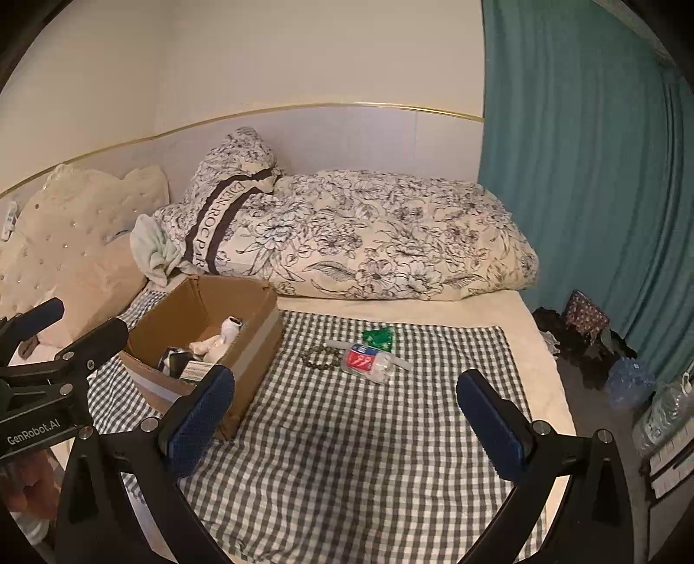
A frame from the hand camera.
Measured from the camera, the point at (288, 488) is 30.4 centimeters away.
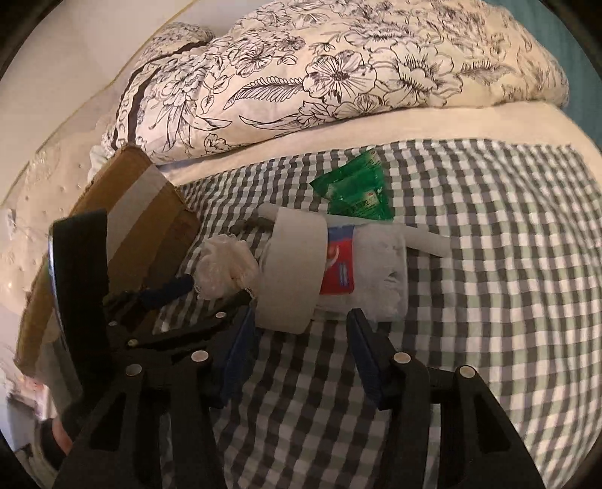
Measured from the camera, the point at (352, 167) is 19.0 centimeters away.
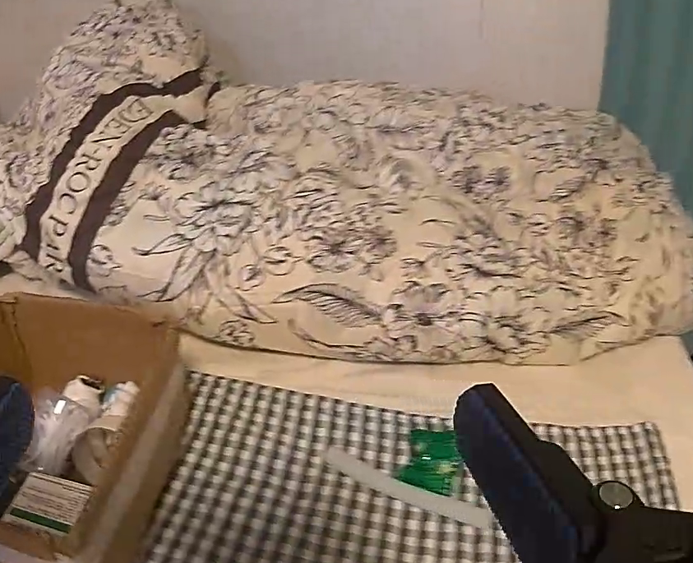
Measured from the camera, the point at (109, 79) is 74.5 centimeters away.
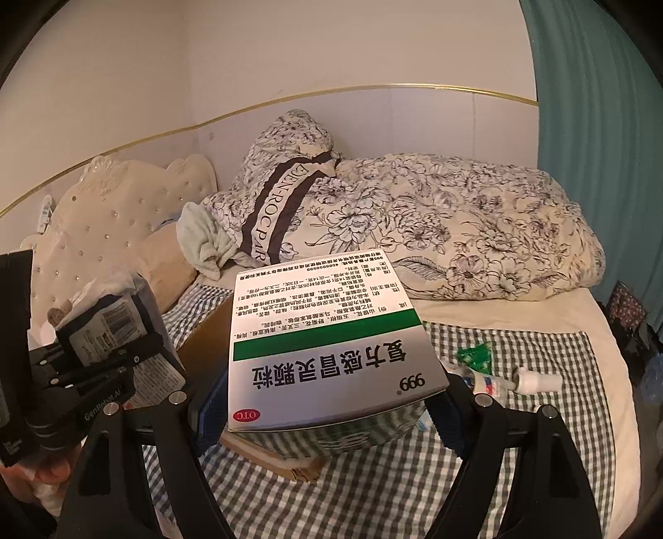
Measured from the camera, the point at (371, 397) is 7.4 centimeters away.
